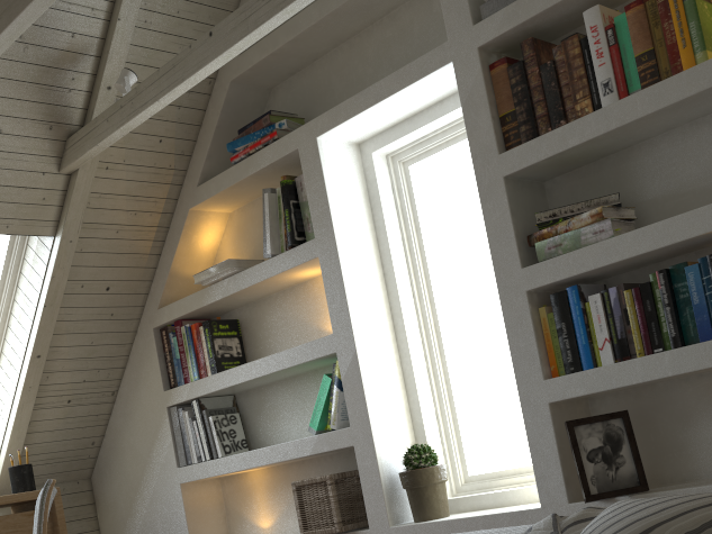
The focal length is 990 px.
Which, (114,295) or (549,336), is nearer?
(549,336)

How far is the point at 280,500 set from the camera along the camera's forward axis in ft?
12.6

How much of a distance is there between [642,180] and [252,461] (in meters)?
1.74

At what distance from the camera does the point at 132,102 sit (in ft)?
10.6

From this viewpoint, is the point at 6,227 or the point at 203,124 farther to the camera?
the point at 203,124

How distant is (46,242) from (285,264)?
3.03 ft

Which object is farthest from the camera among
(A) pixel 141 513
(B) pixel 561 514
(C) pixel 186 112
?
(A) pixel 141 513

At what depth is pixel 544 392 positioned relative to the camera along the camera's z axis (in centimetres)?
275

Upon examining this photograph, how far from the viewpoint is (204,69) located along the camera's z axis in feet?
9.79

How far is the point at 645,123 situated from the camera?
2631 millimetres

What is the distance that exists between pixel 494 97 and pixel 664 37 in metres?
0.52

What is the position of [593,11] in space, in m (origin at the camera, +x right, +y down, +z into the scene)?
(0.62, -0.66, 2.73)

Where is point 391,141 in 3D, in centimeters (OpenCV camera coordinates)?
(12, -42, 345)

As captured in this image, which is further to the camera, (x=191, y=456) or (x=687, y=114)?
(x=191, y=456)

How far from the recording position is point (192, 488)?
157 inches

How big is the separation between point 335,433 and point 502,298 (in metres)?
0.83

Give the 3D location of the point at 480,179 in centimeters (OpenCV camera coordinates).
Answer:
(36, -25, 293)

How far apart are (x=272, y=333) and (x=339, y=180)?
0.75 metres

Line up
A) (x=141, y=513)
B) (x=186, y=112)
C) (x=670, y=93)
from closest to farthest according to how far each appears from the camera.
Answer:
(x=670, y=93) < (x=186, y=112) < (x=141, y=513)

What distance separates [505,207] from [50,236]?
1.75 m

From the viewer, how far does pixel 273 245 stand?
3.56m

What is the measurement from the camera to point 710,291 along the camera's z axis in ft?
8.07

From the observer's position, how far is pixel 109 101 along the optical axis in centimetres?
351
